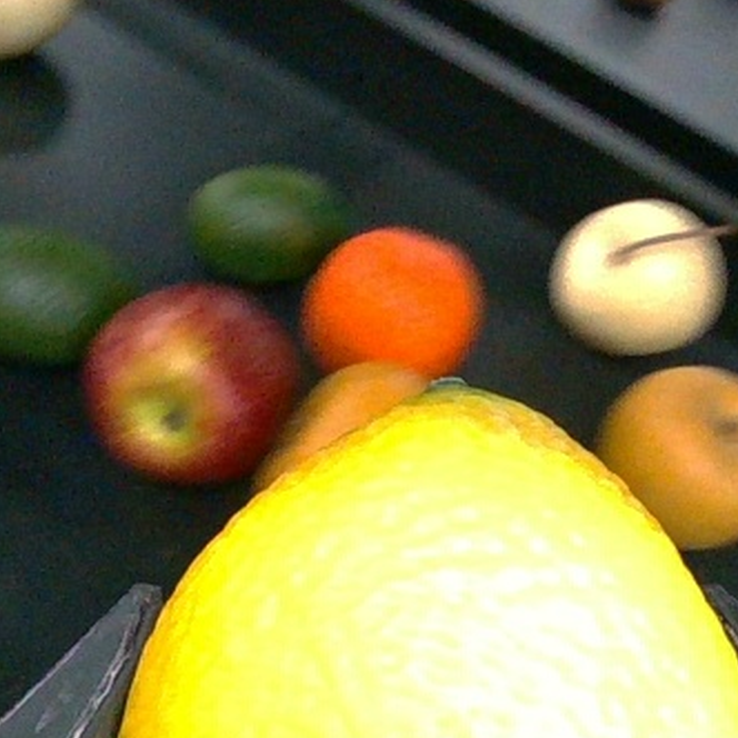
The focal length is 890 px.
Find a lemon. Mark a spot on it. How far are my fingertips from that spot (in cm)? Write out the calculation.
Where the fingertips would meet: pixel (416, 620), depth ≈ 10.0 cm
Lemon: pixel (447, 701), depth ≈ 6.5 cm
Forward = object depth - fingertip depth = 6.5 - 10.0 = -3.5 cm
Right of the fingertips ≈ 0.0 cm
Down from the fingertips ≈ -0.2 cm
Straight-line distance = √(forward² + right² + down²) = √((-3.5)² + 0.0² + (-0.2)²) = 3.5 cm
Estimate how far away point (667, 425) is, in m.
0.42
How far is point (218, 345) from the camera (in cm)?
34.6
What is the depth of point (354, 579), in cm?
7.0
